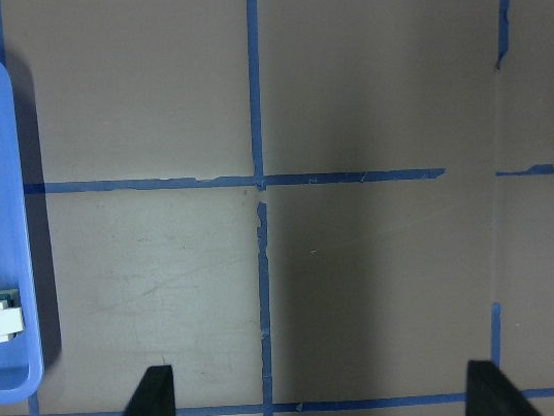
[request] Depth reading at point (273, 117)?
[reply] around 0.47 m
[request] How far off is point (273, 117) from point (401, 162)?
[reply] around 0.14 m
[request] What is the true 3D distance from point (443, 378) to point (125, 283)?
[reply] around 0.34 m
[request] Point (282, 214) from point (368, 125), distance?
[reply] around 0.12 m
[request] How far does point (55, 285) lie from the point of view of this shot?
[reply] around 0.48 m
[request] How far is point (401, 162) from me, looking through this camera?
[reply] around 0.47 m
[request] How far does point (368, 125) lie from the point of view of this shot?
[reply] around 0.47 m
